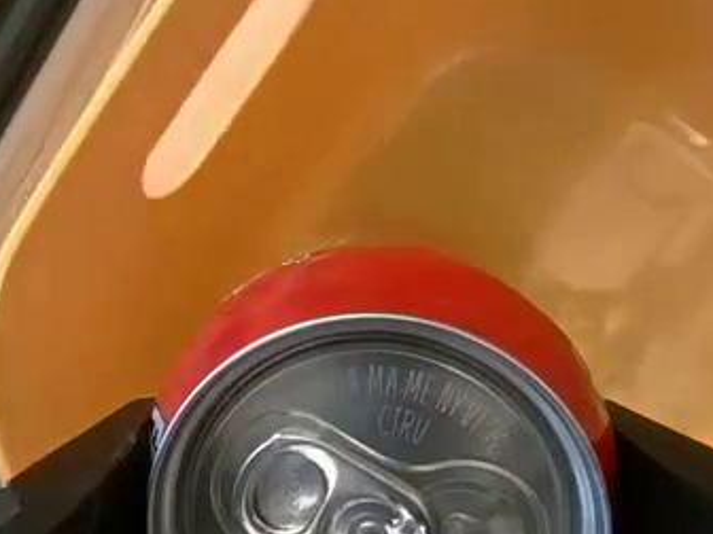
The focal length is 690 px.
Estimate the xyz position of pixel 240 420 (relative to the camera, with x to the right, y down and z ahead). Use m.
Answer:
(-0.013, 0.017, 0.075)

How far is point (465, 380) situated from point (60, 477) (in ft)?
0.150

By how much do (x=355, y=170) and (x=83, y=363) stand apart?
10.1 cm

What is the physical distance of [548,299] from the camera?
19.7cm

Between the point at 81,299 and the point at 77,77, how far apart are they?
13.8 cm

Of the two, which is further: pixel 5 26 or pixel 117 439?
pixel 5 26

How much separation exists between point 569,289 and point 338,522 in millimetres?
139

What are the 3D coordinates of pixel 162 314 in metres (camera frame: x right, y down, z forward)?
(-0.047, 0.012, 0.164)

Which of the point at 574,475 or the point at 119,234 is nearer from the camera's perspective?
the point at 574,475

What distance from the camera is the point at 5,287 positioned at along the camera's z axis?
0.120m

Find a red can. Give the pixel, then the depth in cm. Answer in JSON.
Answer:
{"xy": [380, 484], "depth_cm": 7.4}

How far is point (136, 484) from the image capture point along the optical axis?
8.3cm

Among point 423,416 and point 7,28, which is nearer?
point 423,416

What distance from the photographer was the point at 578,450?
7.3 cm

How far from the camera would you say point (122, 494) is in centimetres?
7.8

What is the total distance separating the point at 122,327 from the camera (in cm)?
15.2

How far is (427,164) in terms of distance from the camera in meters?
0.210

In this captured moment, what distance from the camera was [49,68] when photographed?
0.247m
